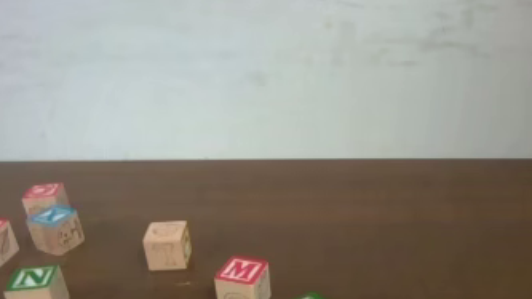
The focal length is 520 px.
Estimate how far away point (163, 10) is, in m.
0.55
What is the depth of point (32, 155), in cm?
62.9
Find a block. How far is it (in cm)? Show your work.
Pixel: (240, 279)
Edge pixels: (216, 287), (269, 287)
Size in the image = 269 - 216 = 53 px
True size: about 3.8 cm
Depth = focal length * true size / size in the image = 520 * 3.8 / 53 = 37.3 cm
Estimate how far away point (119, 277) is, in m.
0.42
